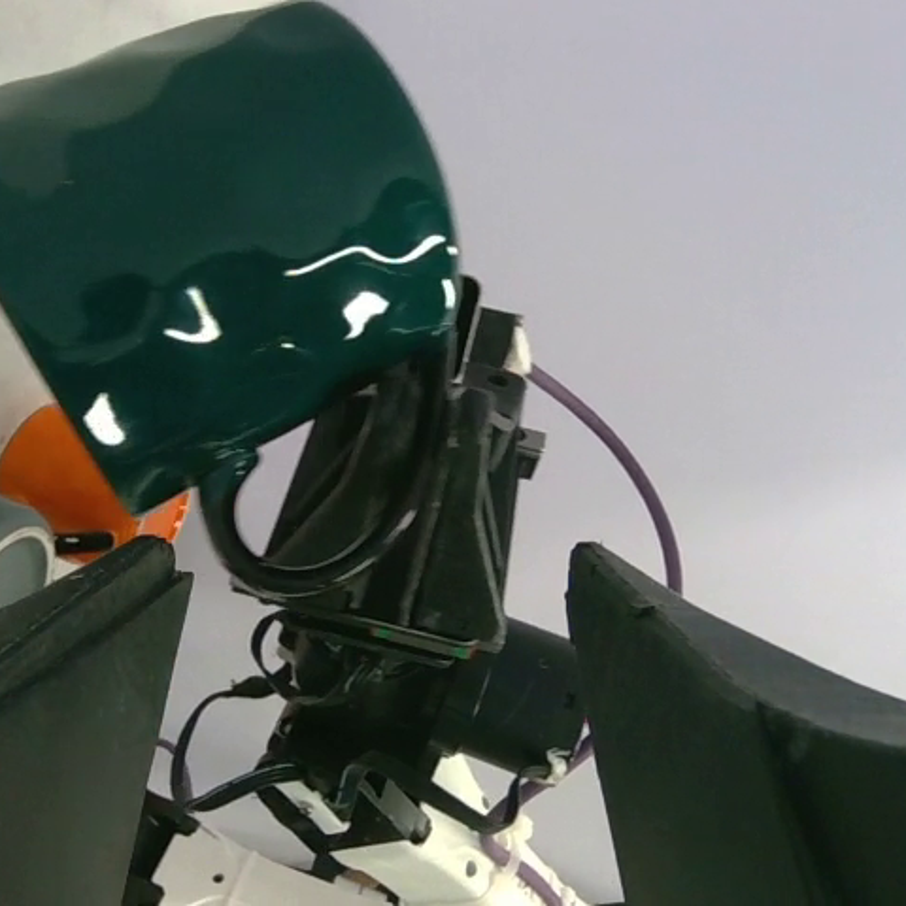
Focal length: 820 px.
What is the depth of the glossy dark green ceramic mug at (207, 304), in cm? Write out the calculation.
Actual span: about 7.2 cm
Edges: (51, 387), (443, 182)
Span in pixels = sqrt((443 - 51)^2 + (387 - 182)^2) = 442 px
Depth = focal length * actual span / span in pixels = 820 * 7.2 / 442 = 13.4 cm
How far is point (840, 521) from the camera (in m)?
0.707
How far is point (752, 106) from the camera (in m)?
0.635
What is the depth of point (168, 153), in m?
0.125
